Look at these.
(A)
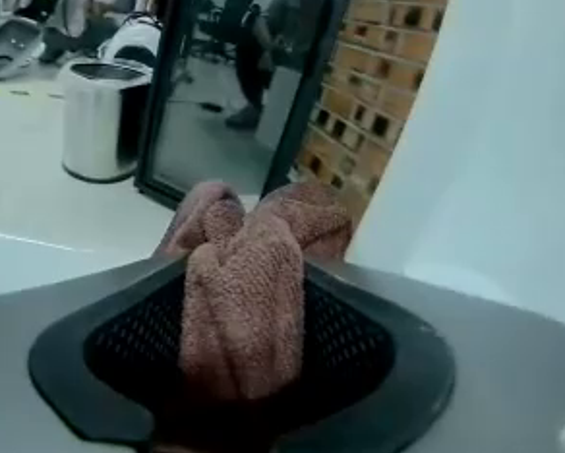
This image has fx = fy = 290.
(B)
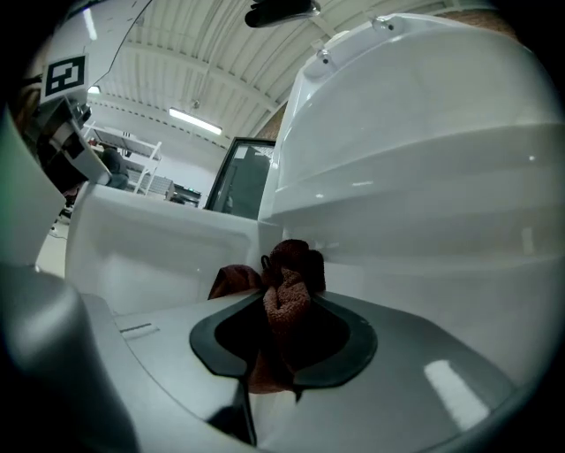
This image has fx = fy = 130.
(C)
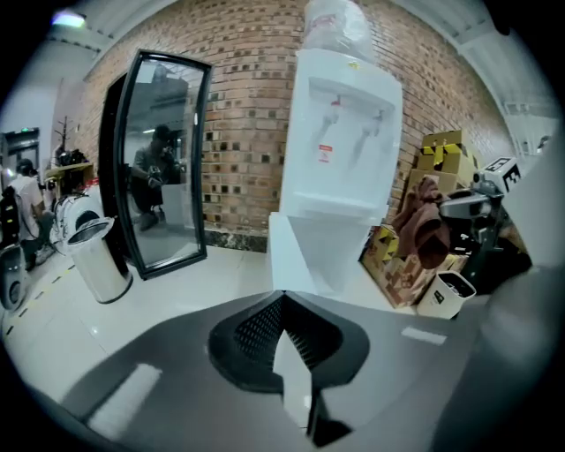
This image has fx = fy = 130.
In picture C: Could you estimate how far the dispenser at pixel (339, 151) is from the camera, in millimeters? roughly 300 millimeters
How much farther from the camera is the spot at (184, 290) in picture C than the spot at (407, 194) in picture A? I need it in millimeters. 386 millimeters
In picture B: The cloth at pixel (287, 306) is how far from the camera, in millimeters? roughly 80 millimeters
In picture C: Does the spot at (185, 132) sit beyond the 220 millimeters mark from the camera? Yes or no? yes
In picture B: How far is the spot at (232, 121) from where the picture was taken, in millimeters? roughly 2488 millimeters
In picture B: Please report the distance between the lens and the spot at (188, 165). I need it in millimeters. roughly 3003 millimeters
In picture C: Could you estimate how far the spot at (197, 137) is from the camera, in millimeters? roughly 475 millimeters
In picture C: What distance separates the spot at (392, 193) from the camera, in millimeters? roughly 688 millimeters
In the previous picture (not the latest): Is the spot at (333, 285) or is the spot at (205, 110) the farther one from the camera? the spot at (205, 110)
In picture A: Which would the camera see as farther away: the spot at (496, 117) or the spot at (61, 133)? the spot at (61, 133)
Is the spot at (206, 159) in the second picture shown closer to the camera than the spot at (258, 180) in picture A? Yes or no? no
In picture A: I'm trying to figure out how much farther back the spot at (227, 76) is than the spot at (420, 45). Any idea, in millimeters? roughly 96 millimeters
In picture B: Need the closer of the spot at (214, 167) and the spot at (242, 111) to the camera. the spot at (242, 111)
